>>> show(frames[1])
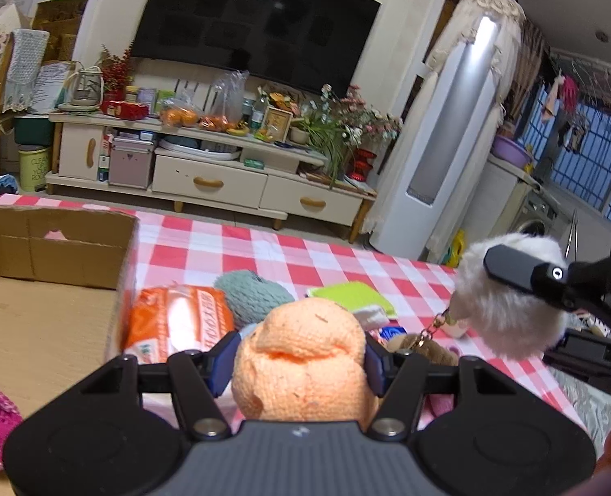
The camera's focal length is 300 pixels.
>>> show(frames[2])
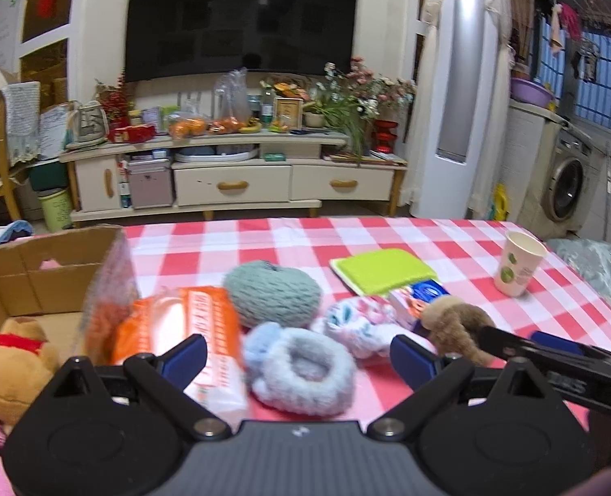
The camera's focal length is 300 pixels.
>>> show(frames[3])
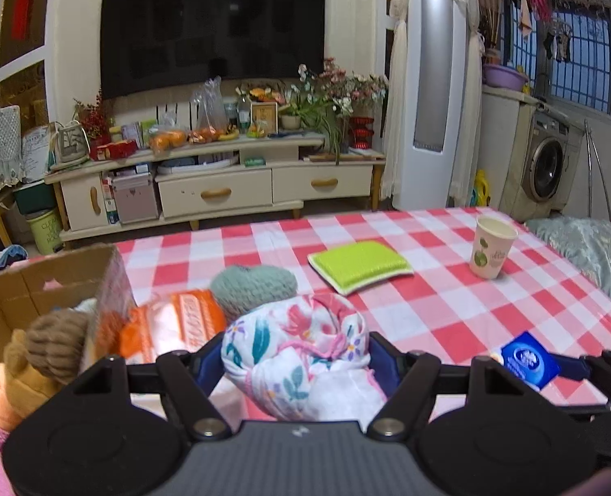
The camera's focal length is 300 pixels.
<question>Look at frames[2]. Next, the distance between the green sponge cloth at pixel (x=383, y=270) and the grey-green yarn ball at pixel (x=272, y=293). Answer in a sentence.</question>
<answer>The straight-line distance between the green sponge cloth at pixel (x=383, y=270) and the grey-green yarn ball at pixel (x=272, y=293) is 0.5ft.</answer>
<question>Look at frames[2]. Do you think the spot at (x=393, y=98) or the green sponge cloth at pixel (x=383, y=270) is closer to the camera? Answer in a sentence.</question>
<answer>The nearer to the camera, of the spot at (x=393, y=98) and the green sponge cloth at pixel (x=383, y=270), is the green sponge cloth at pixel (x=383, y=270).</answer>
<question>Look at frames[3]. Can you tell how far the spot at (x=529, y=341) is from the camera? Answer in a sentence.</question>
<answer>From where the picture was taken, the spot at (x=529, y=341) is about 0.6ft away.</answer>
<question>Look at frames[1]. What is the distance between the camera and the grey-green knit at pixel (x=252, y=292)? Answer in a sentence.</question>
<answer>The grey-green knit at pixel (x=252, y=292) has a depth from the camera of 1.0ft.</answer>
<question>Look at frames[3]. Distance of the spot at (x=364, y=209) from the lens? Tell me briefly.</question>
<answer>The spot at (x=364, y=209) sits 5.2ft from the camera.</answer>
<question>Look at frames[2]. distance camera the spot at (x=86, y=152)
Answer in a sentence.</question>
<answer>From where the picture was taken, the spot at (x=86, y=152) is about 3.3ft away.</answer>
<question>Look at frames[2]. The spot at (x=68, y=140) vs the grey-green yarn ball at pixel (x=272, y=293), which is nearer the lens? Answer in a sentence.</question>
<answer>Measured from the camera, the closer of the spot at (x=68, y=140) and the grey-green yarn ball at pixel (x=272, y=293) is the grey-green yarn ball at pixel (x=272, y=293).</answer>
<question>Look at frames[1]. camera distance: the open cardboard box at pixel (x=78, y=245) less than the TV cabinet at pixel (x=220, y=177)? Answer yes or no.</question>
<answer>yes</answer>
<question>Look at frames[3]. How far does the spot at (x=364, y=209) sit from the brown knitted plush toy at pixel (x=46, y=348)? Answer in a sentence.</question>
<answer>Measured point to point, the brown knitted plush toy at pixel (x=46, y=348) and the spot at (x=364, y=209) are 5.1ft apart.</answer>
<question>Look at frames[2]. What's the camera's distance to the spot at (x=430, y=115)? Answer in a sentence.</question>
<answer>The estimated depth of the spot at (x=430, y=115) from the camera is 4.0ft.</answer>
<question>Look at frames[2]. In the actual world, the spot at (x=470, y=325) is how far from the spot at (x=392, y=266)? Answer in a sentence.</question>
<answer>Taking depth into account, the spot at (x=470, y=325) and the spot at (x=392, y=266) are 0.4ft apart.</answer>
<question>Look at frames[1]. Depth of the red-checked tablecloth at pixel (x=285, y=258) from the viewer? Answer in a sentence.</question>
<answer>The red-checked tablecloth at pixel (x=285, y=258) appears at a camera distance of 1.6ft.</answer>
